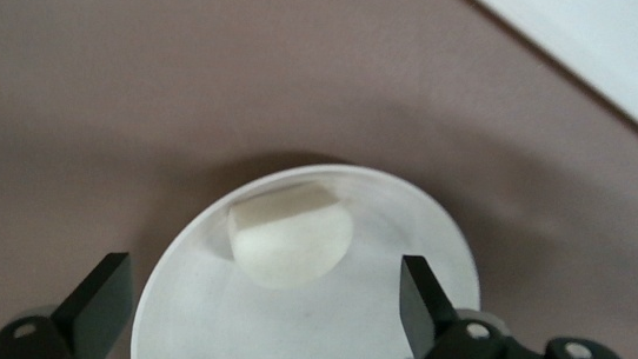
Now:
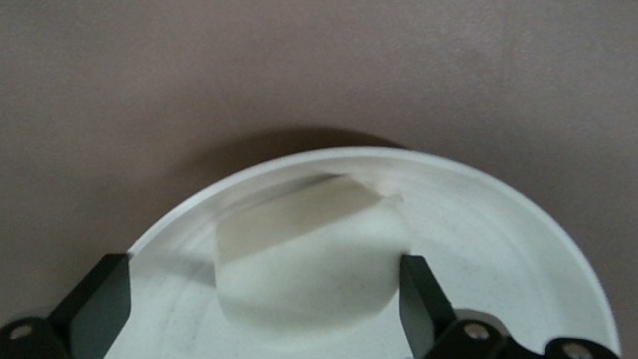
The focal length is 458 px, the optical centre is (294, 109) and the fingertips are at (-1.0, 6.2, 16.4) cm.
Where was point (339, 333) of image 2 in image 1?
[306, 279]
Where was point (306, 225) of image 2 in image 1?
[290, 211]
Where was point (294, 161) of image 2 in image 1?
[284, 172]
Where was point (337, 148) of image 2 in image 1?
[310, 166]
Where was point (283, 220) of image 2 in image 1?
[276, 207]
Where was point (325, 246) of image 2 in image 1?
[301, 225]
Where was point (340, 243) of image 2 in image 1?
[311, 224]
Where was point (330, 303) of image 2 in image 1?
[301, 259]
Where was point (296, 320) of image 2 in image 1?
[279, 268]
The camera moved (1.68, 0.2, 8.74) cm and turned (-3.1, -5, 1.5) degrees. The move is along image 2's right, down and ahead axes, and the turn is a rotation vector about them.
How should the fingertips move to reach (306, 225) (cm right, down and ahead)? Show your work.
Match in image 1: (290, 211)
Lens distortion: small
With the camera's turn undone = (290, 211) rotated by (3.1, 5, -1.5) degrees = (332, 185)
Disparity in y = 185 - 225 = -40 px
Pixels from centre = 185 - 109 = 76 px
Depth = (focal length * move down - pixels from centre * move ahead) / disparity = (458 * 0.2 - 76 * 8.74) / (-40) = (91.6 - 664.24) / (-40) = -572.64 / (-40) = 14.3 cm
Right of the camera = (x - centre x) * depth / focal length = (306 - 294) * 14.3 / 458 = 0.4 cm
Down from the camera = (y - centre y) * depth / focal length = (225 - 109) * 14.3 / 458 = 3.6 cm
Offset = (right, down, depth) - fingertips = (0.4, 3.6, 14.3) - (-1.0, 6.2, 16.4) = (1.4, -2.6, -2.1) cm
If I closed now, would that point be between the fingertips? no
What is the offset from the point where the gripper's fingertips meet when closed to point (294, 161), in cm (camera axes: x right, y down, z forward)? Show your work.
Match in image 1: (284, 172)
Lens distortion: small
With the camera's turn undone = (284, 172) rotated by (3.1, 5, -1.5) degrees = (325, 147)
Disparity in x = 325 - 294 = 31 px
Pixels from centre = 325 - 294 = 31 px
Depth = (focal length * move right - pixels from centre * move ahead) / disparity = (458 * 1.68 - 31 * 8.74) / 31 = (769.44 - 270.94) / 31 = 498.5 / 31 = 16.1 cm
Right of the camera = (x - centre x) * depth / focal length = (294 - 294) * 16.1 / 458 = 0.0 cm
Down from the camera = (y - centre y) * depth / focal length = (161 - 109) * 16.1 / 458 = 1.8 cm
Offset = (right, down, depth) - fingertips = (0.0, 1.8, 16.1) - (-1.0, 6.2, 16.4) = (1.0, -4.4, -0.3) cm
If I closed now, would that point be between the fingertips? no
